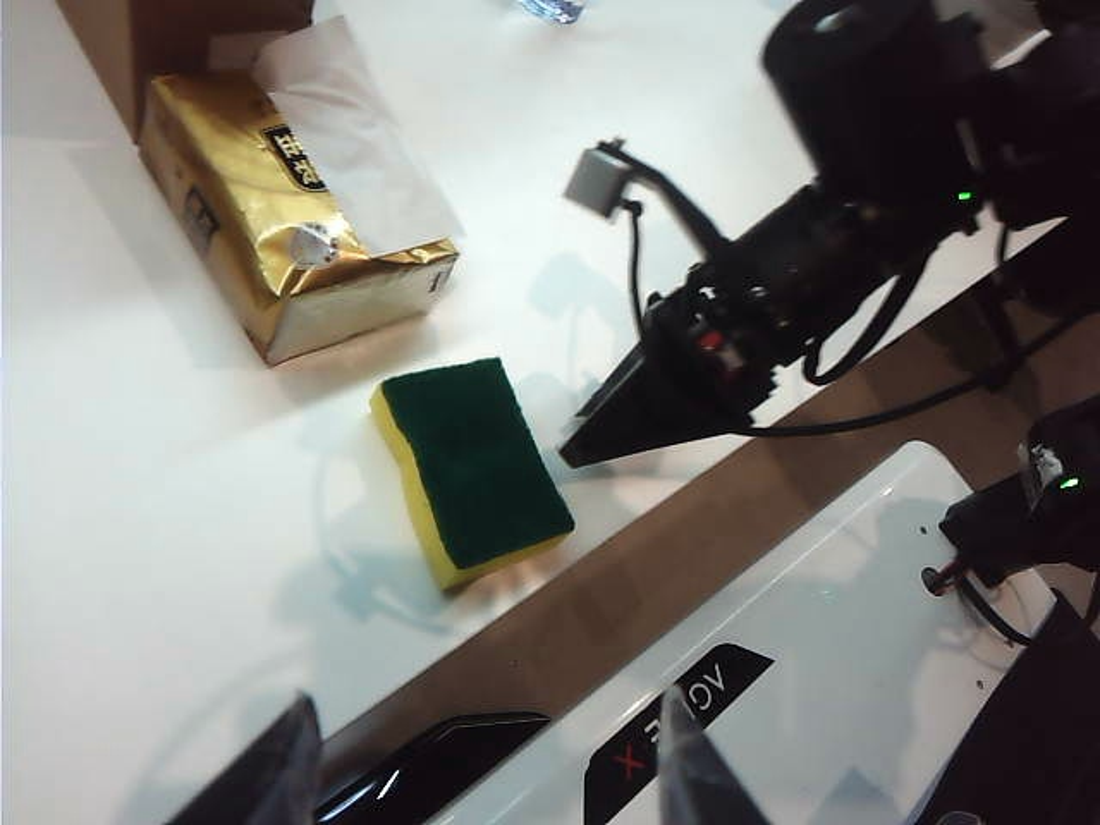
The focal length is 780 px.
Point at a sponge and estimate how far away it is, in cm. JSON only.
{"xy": [487, 507], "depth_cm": 37.8}
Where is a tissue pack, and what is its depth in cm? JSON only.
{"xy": [303, 284], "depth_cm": 35.5}
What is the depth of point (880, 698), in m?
0.466
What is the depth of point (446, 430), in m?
0.389
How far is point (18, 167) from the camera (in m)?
0.380
